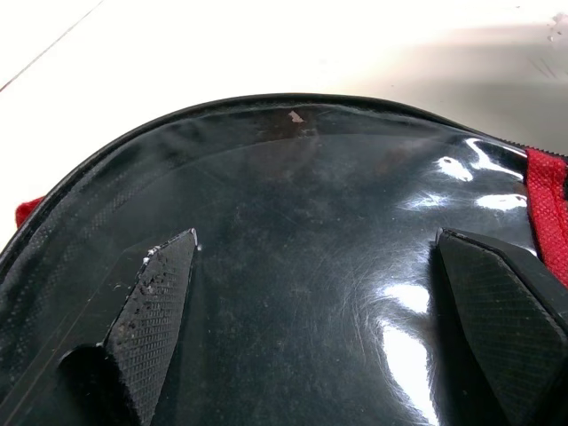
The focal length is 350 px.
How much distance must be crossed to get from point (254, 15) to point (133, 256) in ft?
0.662

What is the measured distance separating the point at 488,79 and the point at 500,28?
0.067 metres

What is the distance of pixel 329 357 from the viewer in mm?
88

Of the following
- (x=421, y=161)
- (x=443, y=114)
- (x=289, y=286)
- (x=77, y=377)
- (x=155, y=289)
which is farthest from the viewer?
(x=443, y=114)

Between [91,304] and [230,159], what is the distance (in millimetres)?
79

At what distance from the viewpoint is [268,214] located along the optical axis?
11.5 cm

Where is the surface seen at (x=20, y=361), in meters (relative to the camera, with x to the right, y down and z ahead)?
(-0.070, 0.039, 0.092)

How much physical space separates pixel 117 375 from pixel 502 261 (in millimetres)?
78

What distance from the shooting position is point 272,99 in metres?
0.141

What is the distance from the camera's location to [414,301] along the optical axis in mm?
95

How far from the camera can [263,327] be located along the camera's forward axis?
9.3cm

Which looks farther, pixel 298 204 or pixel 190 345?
pixel 298 204

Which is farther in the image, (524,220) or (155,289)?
(524,220)

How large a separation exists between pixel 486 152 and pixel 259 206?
0.081 metres

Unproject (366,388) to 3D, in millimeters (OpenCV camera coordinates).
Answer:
(20, 41, 83)

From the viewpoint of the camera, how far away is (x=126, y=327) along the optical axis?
2.44 inches

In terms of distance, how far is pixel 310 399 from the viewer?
0.082m

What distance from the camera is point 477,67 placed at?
0.595ft

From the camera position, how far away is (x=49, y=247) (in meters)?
0.103

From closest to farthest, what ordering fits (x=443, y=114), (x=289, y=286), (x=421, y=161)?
(x=289, y=286) < (x=421, y=161) < (x=443, y=114)

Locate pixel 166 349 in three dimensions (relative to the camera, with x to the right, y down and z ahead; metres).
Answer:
(-0.027, 0.031, 0.081)

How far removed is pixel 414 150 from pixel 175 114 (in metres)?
0.090

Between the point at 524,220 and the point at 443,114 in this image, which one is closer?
the point at 524,220
